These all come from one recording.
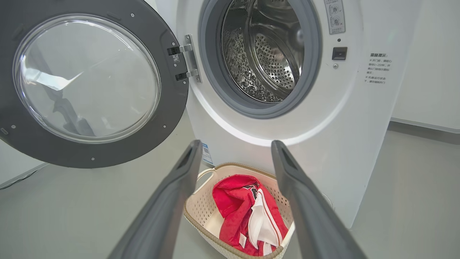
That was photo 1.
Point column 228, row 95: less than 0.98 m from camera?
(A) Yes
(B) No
A

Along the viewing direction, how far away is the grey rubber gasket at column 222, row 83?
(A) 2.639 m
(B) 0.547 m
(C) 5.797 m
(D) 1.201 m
B

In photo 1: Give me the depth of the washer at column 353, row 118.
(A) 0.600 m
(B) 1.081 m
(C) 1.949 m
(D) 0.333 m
D

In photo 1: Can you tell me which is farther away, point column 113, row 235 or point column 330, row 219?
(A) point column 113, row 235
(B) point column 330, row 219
A

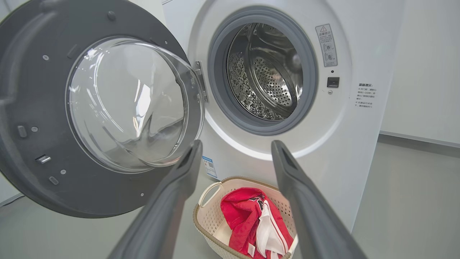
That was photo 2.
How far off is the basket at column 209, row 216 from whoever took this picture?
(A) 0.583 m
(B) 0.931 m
A

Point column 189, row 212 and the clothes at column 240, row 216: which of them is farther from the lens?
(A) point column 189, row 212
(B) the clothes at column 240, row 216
A

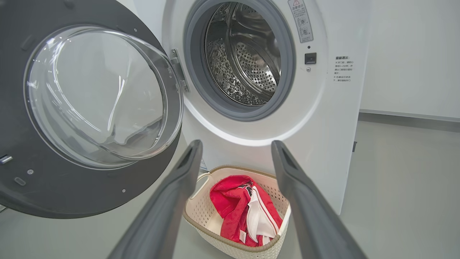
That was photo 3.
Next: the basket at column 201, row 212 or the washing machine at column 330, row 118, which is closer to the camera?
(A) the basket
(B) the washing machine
B

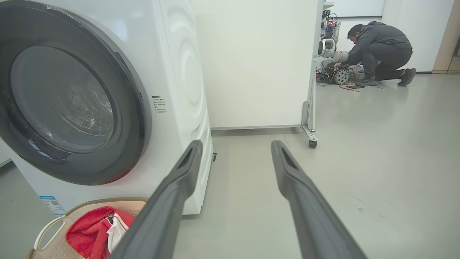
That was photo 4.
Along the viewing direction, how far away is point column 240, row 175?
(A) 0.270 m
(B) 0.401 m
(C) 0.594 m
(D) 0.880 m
D

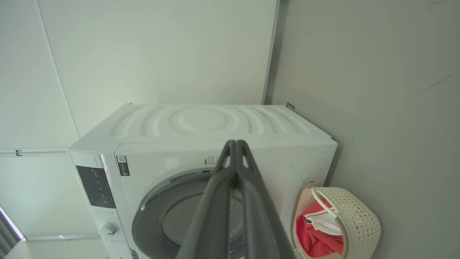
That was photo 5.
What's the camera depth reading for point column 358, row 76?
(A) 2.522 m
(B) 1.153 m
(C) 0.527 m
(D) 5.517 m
C

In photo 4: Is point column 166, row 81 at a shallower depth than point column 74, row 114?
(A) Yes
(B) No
A

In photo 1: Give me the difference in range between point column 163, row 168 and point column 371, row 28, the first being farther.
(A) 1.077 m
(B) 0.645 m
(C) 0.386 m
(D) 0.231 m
B

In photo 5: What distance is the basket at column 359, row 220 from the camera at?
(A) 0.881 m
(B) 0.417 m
B

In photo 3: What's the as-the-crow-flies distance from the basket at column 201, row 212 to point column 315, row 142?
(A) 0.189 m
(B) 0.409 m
B

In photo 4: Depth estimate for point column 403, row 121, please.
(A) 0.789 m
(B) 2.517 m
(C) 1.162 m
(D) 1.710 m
C

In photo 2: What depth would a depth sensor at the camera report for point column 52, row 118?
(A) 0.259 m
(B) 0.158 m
A

